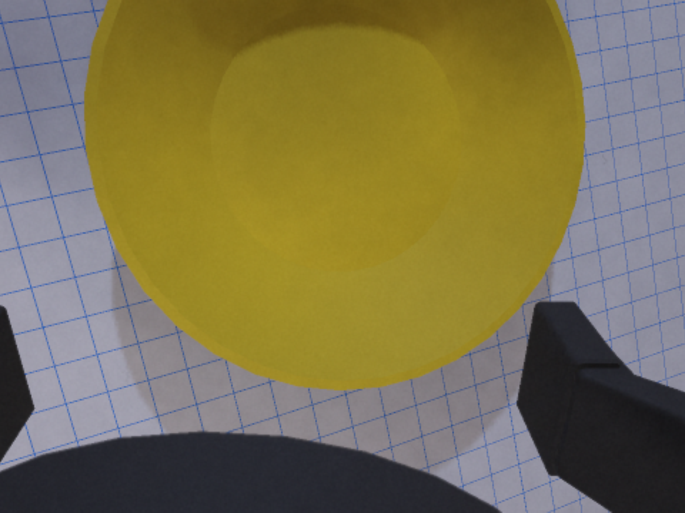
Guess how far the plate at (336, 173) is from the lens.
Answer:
Close to 18.5 centimetres.
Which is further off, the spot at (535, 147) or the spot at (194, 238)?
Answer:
The spot at (535, 147) is deeper.
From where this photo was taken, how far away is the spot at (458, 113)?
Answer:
Looks like 19.6 centimetres.
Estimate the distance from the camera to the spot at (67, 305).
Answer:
It's about 16.9 centimetres away.
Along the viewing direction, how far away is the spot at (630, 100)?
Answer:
Somewhere near 22.2 centimetres.
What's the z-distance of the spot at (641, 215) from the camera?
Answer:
The camera is 22.9 centimetres from the spot at (641, 215).
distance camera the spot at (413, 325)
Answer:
About 18.5 centimetres.
